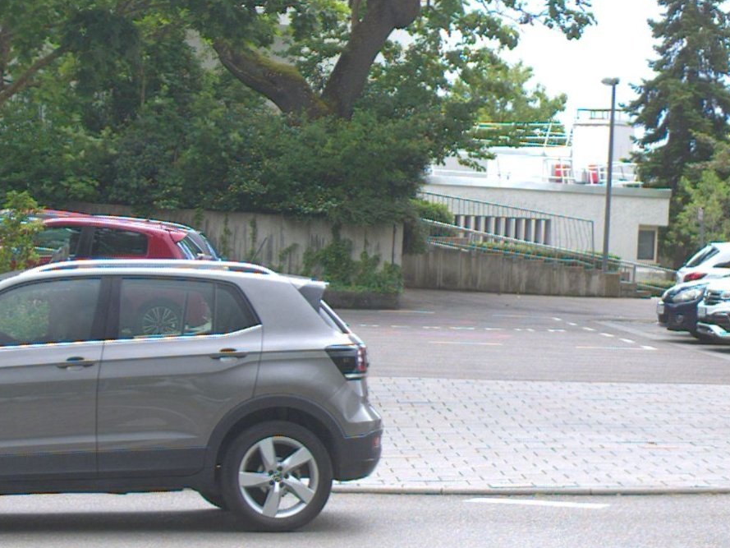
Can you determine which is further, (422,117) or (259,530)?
(422,117)

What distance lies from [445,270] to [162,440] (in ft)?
131

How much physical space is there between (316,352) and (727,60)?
65.1m

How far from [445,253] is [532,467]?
35.2 m

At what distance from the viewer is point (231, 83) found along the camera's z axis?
53866 millimetres

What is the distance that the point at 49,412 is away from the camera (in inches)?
635

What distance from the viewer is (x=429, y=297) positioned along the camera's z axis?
49714mm

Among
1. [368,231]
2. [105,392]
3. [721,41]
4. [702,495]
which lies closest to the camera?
[105,392]

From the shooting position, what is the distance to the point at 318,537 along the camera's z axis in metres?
16.1

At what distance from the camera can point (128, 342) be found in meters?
16.5

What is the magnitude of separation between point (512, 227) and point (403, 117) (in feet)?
61.1

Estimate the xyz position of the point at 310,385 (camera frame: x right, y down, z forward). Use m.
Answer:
(-0.32, 0.65, 16.41)

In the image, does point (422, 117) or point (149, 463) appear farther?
point (422, 117)

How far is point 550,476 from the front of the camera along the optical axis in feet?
66.3

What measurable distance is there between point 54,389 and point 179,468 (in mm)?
855

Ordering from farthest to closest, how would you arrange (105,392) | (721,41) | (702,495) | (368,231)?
(721,41), (368,231), (702,495), (105,392)

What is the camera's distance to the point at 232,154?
165ft

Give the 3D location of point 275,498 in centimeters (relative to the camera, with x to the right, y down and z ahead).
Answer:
(-54, 134, 1699)

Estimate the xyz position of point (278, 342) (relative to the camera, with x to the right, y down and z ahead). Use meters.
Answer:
(-0.50, 0.40, 16.46)

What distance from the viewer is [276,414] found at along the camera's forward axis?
16.4 m

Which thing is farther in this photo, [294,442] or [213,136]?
[213,136]

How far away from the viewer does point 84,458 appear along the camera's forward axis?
16235mm

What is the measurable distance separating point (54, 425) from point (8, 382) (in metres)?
0.36
